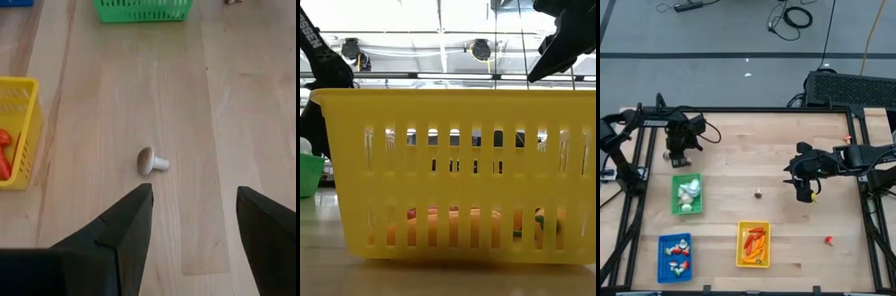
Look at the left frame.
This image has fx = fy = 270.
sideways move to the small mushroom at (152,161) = 0.03 m to the left
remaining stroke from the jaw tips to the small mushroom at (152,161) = 0.16 m
